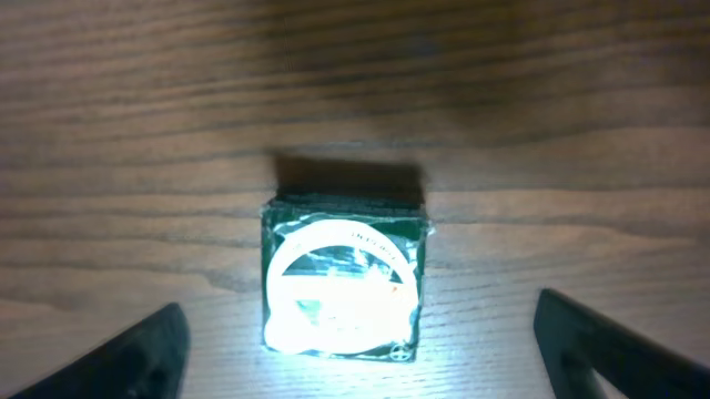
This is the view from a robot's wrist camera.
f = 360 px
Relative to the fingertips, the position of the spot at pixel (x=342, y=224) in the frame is higher.
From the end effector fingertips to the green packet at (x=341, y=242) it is 1.6 in.
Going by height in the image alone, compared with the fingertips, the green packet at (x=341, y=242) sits higher.
